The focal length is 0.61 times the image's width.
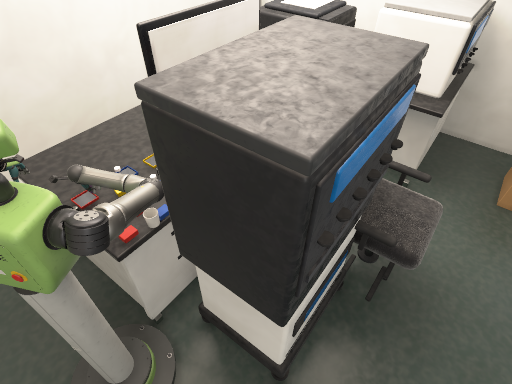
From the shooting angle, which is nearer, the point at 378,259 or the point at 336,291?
the point at 336,291

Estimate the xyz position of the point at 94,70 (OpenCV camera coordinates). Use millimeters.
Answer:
(-1346, -1013, 2645)

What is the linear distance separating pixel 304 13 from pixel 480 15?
49.83 inches

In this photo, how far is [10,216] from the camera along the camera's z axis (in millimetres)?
800

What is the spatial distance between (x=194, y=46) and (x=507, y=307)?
254.4cm

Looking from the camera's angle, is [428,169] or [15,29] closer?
[15,29]

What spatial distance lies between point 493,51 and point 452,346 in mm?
2592

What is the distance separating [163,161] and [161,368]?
1295 millimetres

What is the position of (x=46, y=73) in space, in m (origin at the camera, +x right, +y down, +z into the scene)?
(-1.563, -0.884, 2.367)

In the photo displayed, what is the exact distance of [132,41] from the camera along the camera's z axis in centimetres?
280.7

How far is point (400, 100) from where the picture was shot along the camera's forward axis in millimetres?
1016

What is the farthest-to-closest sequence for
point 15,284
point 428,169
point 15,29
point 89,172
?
point 428,169, point 15,29, point 89,172, point 15,284

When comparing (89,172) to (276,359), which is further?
(276,359)

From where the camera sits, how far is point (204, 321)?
1928 millimetres

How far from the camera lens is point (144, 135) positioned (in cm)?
207.2

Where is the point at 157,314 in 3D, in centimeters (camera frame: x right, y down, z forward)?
(-59.6, 74.2, 192.1)

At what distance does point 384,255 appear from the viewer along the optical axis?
168.0 centimetres

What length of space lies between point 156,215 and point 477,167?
308.9 centimetres

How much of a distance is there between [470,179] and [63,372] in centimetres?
346.6

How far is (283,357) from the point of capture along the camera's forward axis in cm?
155.6

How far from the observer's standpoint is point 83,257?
228.5cm

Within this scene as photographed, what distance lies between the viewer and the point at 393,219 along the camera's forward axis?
178.2 cm

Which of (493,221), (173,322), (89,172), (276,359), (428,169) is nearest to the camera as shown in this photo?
(89,172)
